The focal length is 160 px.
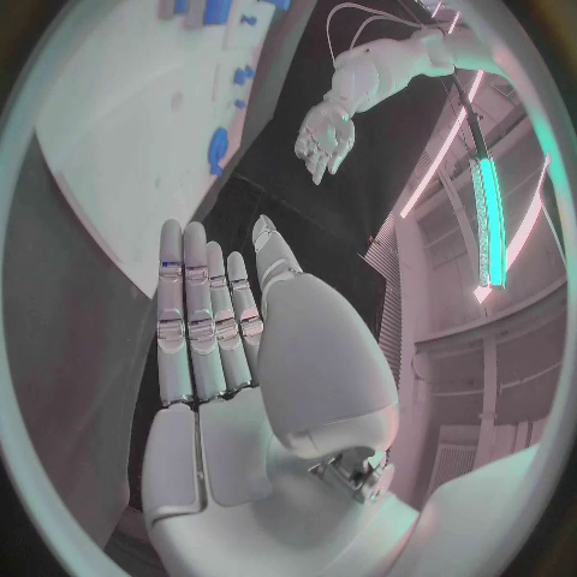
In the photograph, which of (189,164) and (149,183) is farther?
(189,164)

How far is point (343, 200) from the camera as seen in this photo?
3.137ft

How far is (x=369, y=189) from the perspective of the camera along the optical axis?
0.887 meters

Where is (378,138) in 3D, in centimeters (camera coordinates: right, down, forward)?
(54.2, -68.2, 68.8)

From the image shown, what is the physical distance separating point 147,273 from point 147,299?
0.154 feet

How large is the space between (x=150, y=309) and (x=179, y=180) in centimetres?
19.0

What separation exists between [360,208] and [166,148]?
1.115 m

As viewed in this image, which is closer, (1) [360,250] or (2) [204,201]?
(2) [204,201]

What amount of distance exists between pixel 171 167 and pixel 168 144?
0.031 meters

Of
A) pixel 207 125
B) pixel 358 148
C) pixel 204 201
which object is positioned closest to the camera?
pixel 207 125

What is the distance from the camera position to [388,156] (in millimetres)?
741

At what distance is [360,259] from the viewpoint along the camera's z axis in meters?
1.288

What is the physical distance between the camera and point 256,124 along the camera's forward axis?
45.8 cm

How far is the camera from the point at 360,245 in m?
1.190

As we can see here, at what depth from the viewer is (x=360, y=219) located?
103.8 cm

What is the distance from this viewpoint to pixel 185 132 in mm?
155

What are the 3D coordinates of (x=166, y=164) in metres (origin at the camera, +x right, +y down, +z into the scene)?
(-0.143, -0.122, 0.148)

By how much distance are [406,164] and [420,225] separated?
216.2 cm

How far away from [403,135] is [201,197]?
1108mm

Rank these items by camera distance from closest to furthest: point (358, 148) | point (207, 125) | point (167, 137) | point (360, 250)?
point (167, 137) → point (207, 125) → point (358, 148) → point (360, 250)

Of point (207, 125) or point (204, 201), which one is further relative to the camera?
point (204, 201)

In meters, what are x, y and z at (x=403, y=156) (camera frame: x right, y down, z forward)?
(0.748, -0.653, 0.723)

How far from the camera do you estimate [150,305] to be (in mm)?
240
